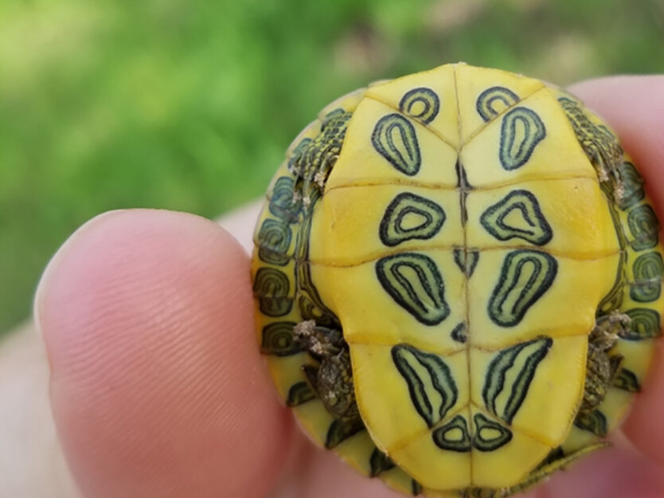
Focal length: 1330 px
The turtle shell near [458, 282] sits 10 cm from the camera.
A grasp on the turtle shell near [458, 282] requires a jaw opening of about 3 cm.
